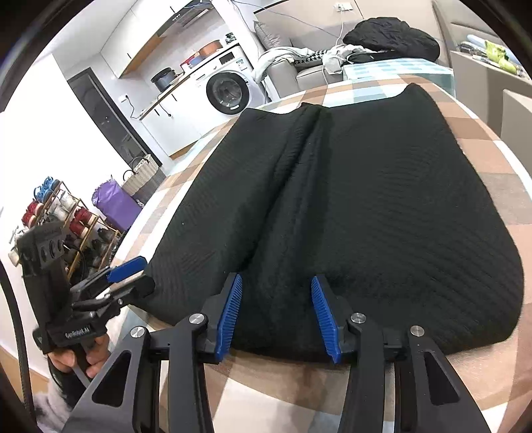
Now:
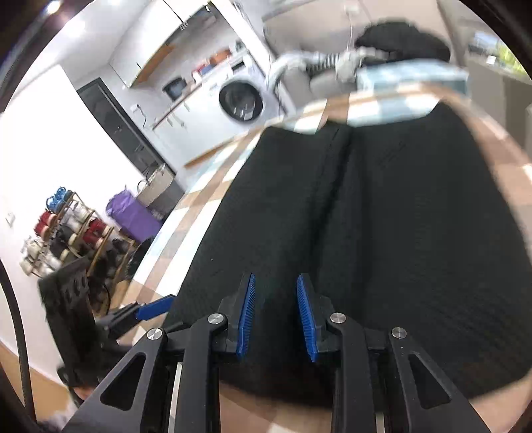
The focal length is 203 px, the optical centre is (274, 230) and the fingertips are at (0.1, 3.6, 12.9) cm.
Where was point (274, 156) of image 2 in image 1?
[247, 133]
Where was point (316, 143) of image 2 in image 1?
[285, 119]
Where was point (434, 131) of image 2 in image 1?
[401, 108]
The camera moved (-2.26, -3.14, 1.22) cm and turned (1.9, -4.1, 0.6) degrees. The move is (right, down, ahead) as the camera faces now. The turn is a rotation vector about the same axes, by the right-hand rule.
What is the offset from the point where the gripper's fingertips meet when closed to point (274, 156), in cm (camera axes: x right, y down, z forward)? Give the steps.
Match in image 1: (247, 133)
Lens distortion: too large to triangulate
Estimated depth ≈ 28.2 cm
Right of the camera ≈ 0.1 cm
Down from the camera ≈ -10.8 cm
From the fingertips = (right, down, depth) − fingertips = (0.1, -10.8, 28.2) − (0.1, 3.6, 12.9) = (0.0, -14.4, 15.3) cm
Would closing now pinch that exact spot? no
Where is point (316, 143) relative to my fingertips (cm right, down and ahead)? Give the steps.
Match in image 1: (285, 119)
Lens distortion: too large to triangulate
Estimated depth ≈ 26.1 cm
Right of the camera ≈ 5.9 cm
Down from the camera ≈ -12.1 cm
From the fingertips = (right, down, depth) − fingertips = (5.9, -12.1, 26.1) − (0.1, 3.6, 12.9) = (5.8, -15.7, 13.2) cm
Would closing now pinch that exact spot? no
